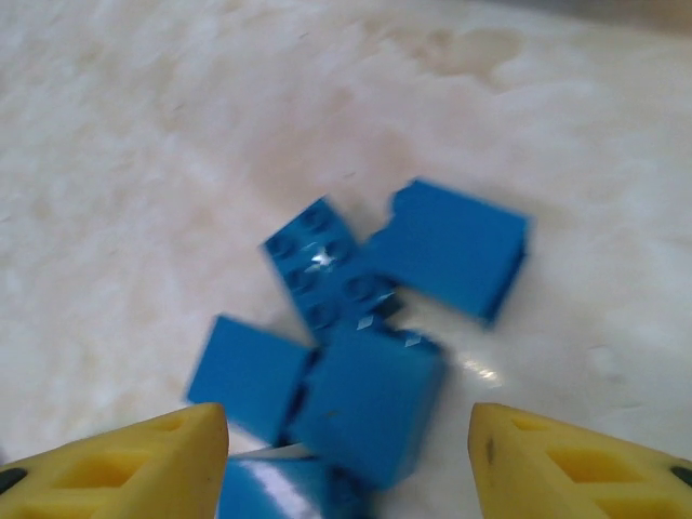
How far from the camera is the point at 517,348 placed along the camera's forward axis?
138mm

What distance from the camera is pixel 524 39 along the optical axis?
6.62 inches

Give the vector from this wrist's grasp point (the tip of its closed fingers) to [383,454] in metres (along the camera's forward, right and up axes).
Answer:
(0.021, 0.009, -0.016)

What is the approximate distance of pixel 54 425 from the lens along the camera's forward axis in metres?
0.203

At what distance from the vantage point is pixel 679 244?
129mm

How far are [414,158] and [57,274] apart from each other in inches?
8.00

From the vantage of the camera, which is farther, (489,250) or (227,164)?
(227,164)

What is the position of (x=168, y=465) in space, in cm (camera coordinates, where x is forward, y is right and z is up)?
(6.5, -2.8, -3.1)

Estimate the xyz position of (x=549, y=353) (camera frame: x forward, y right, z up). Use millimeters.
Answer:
(134, 65, -28)

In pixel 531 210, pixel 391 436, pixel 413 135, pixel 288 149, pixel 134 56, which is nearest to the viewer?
pixel 391 436

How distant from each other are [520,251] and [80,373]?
0.207 metres

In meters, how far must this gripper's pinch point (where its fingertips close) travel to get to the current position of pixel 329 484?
0.037

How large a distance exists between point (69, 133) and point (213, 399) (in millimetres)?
225

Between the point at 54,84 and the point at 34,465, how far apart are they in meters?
0.315

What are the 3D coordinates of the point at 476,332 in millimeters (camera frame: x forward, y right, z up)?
(144, 44, -23)

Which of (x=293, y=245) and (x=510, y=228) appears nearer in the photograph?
(x=510, y=228)

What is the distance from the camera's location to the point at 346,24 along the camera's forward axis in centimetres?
20.6

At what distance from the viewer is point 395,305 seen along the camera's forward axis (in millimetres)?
151

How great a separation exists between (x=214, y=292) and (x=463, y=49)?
0.150m

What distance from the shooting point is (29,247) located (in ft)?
0.820

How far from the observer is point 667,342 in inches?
4.87

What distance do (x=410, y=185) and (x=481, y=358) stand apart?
0.203 feet

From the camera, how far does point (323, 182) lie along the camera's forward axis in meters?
0.185

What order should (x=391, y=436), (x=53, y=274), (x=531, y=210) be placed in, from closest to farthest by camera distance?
1. (x=391, y=436)
2. (x=531, y=210)
3. (x=53, y=274)

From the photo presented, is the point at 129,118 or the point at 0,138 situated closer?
the point at 129,118

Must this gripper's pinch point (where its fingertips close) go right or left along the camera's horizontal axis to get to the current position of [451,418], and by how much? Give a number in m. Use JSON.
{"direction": "right", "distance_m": 0.034}

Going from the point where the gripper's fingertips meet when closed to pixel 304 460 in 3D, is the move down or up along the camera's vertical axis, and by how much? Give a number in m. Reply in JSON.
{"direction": "down", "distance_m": 0.022}
